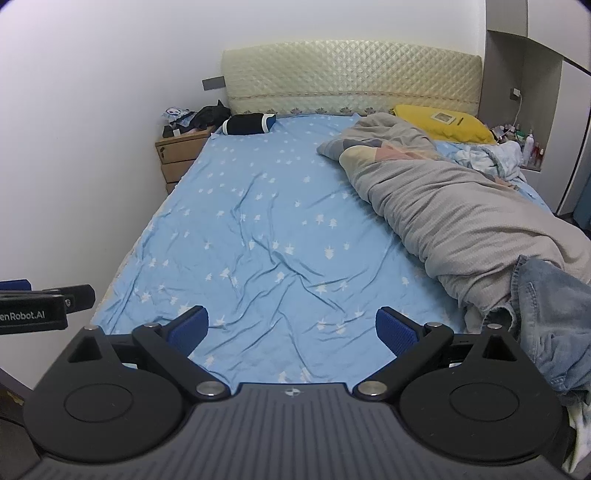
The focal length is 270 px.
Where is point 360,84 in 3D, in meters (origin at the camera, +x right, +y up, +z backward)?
(0.420, 0.977, -1.481)

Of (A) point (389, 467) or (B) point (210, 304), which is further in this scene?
(B) point (210, 304)

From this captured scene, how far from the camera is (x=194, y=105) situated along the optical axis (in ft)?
5.753

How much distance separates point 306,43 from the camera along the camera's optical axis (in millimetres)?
1364

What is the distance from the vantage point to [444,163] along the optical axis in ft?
2.217

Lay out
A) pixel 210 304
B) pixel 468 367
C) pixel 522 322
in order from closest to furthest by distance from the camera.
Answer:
1. pixel 468 367
2. pixel 522 322
3. pixel 210 304

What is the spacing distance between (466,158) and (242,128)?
1.208 metres

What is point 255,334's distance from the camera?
58.3 centimetres

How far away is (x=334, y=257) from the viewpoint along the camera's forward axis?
0.735 metres

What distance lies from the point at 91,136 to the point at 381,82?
65.18 inches

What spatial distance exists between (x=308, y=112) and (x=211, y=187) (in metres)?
0.939

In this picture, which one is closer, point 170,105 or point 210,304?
point 210,304

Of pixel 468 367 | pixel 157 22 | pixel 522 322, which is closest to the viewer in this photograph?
pixel 468 367

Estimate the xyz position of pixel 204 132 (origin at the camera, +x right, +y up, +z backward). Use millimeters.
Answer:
(-536, 665, -1531)

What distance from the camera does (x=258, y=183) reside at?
41.97 inches

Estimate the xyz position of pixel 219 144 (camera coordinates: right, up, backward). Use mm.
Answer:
(-406, 532, -1425)

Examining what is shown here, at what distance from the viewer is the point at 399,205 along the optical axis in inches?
27.25

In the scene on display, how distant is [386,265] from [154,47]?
72.51 inches

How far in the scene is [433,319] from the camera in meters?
0.556

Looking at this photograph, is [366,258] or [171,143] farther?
[171,143]

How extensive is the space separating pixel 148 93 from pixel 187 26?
1.918ft

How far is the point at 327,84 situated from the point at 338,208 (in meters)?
1.069

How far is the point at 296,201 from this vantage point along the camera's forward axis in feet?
3.108
